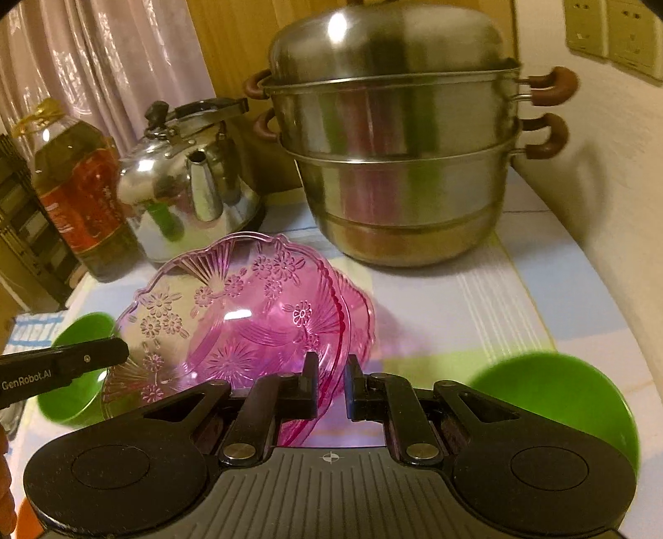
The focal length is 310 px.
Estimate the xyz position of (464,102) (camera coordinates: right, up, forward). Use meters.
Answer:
(0.109, 0.140, 0.214)

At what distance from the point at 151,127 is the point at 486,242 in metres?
0.50

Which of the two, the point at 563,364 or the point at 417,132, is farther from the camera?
the point at 417,132

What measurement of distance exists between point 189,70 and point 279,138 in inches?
47.66

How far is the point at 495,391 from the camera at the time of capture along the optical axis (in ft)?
0.57

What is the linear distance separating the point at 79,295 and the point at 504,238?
2.432 feet

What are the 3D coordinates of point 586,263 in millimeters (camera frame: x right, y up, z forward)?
(330, 13, 304)

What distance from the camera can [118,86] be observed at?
1.06m

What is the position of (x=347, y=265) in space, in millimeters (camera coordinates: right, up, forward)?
(20, 4, 386)

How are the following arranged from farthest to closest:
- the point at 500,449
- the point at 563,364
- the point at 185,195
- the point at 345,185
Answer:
the point at 185,195 → the point at 345,185 → the point at 563,364 → the point at 500,449

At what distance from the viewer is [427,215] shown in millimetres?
288

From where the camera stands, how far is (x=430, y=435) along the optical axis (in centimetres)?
5.9

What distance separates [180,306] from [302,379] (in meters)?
0.15

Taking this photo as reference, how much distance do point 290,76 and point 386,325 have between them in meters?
0.27

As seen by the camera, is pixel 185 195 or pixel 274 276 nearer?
pixel 274 276

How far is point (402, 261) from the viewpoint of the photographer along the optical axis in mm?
336

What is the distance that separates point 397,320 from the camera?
314 millimetres

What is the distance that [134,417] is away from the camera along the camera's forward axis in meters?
0.06

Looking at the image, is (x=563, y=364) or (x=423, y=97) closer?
(x=563, y=364)

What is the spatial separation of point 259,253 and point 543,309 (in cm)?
29.2

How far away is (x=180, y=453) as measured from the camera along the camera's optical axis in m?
0.05

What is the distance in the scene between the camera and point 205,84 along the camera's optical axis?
1.16 meters

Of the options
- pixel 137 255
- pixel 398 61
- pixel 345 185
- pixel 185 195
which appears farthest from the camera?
pixel 137 255
